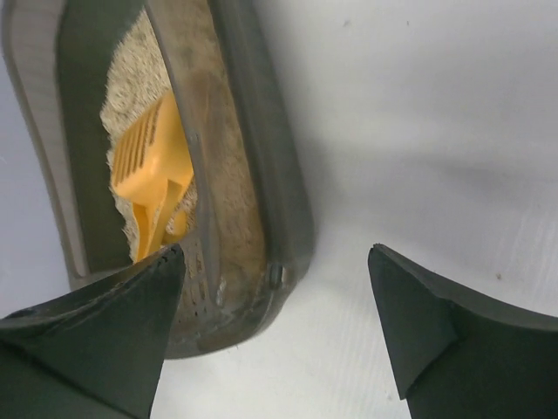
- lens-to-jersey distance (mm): Not in the image
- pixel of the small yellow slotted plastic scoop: (148, 175)
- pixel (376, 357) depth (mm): 205
